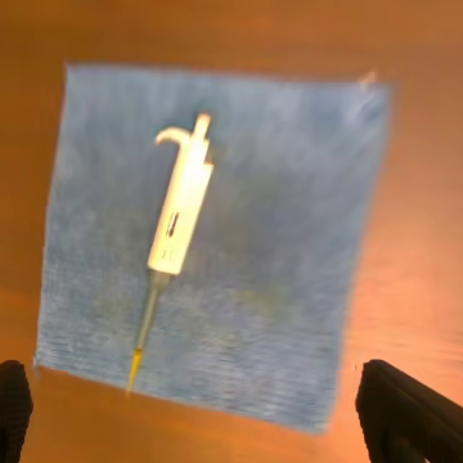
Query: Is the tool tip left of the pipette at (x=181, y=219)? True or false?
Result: false
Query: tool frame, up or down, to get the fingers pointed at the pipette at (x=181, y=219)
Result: down
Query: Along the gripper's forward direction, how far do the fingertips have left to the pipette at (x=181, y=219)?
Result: about 26.6 cm
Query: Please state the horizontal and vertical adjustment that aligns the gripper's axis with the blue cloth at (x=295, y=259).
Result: right: 8.3 cm, down: 11.3 cm
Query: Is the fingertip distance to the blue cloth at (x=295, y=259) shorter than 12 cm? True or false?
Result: false
